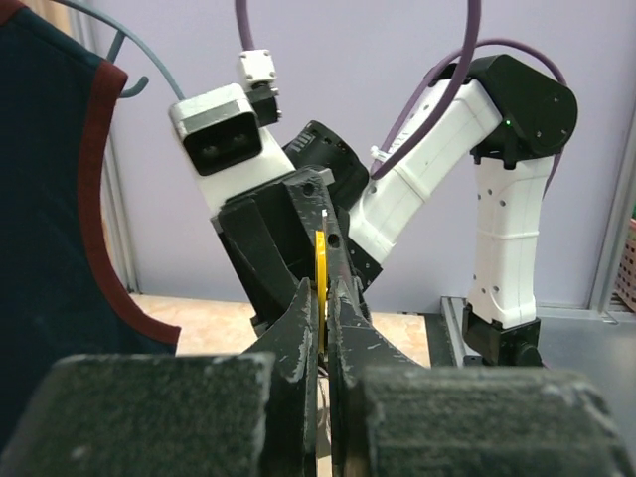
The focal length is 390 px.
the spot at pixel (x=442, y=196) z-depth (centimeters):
76.2
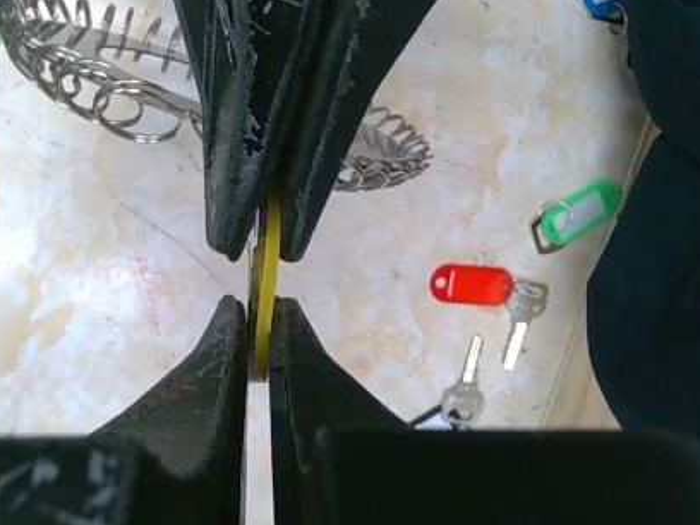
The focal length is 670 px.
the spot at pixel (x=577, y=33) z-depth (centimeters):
36.4
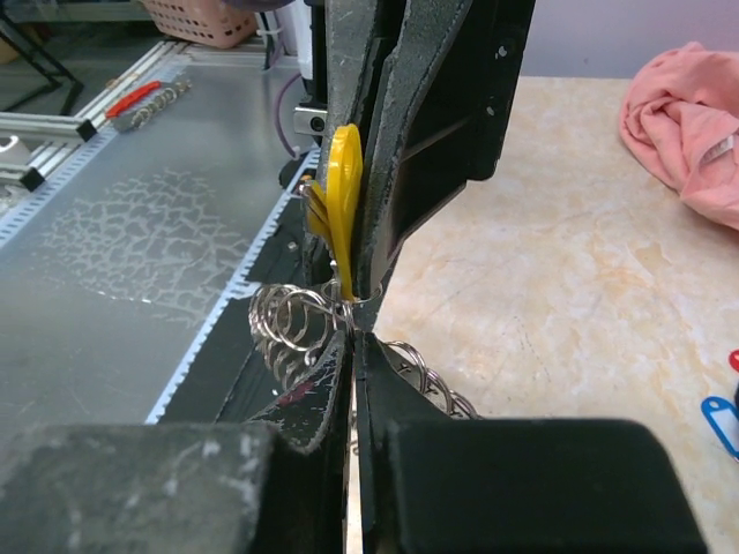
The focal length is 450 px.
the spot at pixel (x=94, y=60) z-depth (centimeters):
276.6
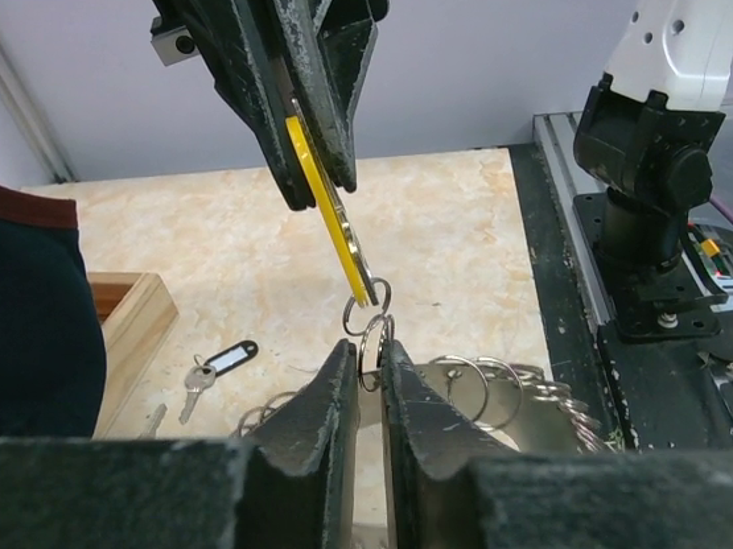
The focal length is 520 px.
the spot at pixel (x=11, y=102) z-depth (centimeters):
74.9
